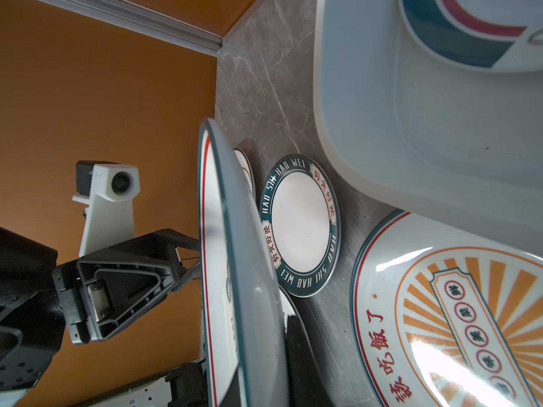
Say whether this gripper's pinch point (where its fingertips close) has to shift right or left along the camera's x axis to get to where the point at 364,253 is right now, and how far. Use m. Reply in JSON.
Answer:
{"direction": "right", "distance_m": 0.086}

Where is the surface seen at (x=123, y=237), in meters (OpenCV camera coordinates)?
(-0.150, 0.032, 0.237)

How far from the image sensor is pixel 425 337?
7.33 inches

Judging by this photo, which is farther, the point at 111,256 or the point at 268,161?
the point at 268,161

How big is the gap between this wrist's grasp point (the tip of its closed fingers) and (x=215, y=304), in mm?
97

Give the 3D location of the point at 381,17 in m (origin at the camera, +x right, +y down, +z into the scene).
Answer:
(0.086, -0.136, 0.173)

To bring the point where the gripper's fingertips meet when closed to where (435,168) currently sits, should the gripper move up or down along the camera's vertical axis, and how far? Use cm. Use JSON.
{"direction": "up", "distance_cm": 7.1}

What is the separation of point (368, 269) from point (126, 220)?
24.3 cm

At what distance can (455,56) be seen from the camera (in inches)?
5.49

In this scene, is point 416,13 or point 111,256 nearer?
point 416,13

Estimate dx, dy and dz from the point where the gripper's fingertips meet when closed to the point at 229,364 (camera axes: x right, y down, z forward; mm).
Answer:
(-30, 58, 70)

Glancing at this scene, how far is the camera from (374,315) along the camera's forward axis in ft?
0.712

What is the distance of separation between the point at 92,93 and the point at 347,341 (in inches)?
28.25

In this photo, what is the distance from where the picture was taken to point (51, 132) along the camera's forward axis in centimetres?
53.7

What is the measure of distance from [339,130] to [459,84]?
0.091 m

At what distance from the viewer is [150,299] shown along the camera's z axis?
0.633ft

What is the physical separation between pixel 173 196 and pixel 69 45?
0.395 m

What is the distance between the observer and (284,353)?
64mm

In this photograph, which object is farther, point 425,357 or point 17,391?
point 17,391

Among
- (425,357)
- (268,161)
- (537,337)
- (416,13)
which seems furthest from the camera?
(268,161)

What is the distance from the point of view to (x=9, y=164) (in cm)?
51.8

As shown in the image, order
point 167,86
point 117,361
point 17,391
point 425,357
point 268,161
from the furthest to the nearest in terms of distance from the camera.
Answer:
point 117,361 → point 167,86 → point 268,161 → point 17,391 → point 425,357

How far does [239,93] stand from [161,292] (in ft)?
1.452

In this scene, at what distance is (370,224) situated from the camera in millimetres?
234

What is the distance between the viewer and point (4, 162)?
51.4 centimetres

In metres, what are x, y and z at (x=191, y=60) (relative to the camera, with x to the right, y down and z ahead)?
(-0.225, -0.381, 0.642)

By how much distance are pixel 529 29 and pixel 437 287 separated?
16.1 centimetres
